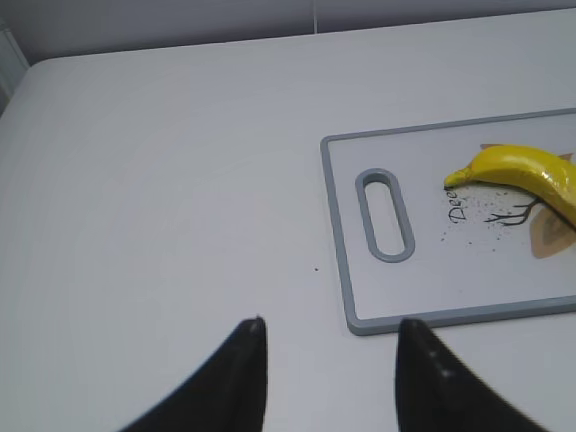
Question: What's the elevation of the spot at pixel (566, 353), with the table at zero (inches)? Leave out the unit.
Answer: 0.0

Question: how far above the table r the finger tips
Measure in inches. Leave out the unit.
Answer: 9.0

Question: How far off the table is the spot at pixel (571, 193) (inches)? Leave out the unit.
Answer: 1.3

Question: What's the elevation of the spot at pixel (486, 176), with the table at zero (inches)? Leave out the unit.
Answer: 0.7

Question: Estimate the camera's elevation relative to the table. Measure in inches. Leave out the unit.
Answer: 13.5

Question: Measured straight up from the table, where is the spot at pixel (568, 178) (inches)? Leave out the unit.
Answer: 1.4

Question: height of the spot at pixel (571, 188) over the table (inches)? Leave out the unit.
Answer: 1.3

